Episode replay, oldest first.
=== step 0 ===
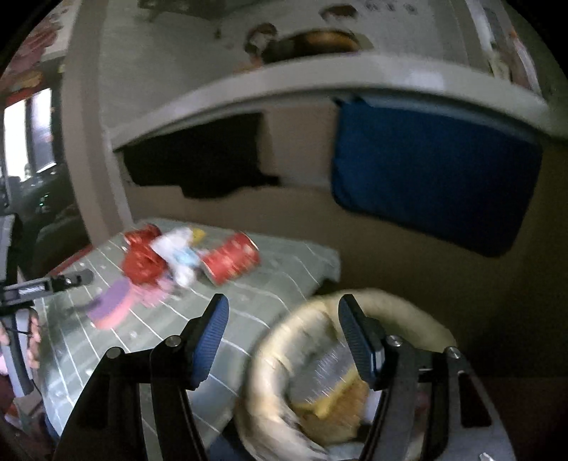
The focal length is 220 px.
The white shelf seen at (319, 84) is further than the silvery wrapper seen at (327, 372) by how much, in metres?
0.065m
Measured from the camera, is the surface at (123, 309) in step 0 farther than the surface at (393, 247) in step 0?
no
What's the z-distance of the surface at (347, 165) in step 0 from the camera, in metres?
0.324m
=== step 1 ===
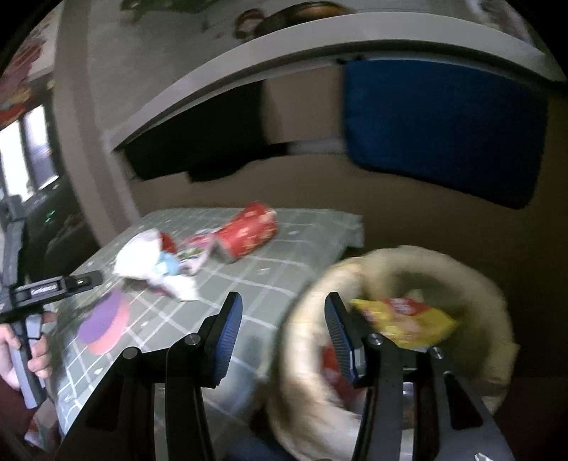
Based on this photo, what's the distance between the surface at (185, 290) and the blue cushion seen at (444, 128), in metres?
0.427m
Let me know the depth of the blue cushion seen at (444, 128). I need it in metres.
0.222m
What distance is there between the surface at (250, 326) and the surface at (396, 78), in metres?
0.378m
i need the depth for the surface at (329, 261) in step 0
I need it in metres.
0.415m
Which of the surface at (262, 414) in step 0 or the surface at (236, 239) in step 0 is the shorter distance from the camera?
the surface at (262, 414) in step 0
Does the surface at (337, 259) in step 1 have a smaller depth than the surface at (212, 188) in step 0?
yes
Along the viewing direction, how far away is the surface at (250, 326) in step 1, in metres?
0.216m
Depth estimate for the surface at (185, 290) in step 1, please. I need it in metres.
0.254m
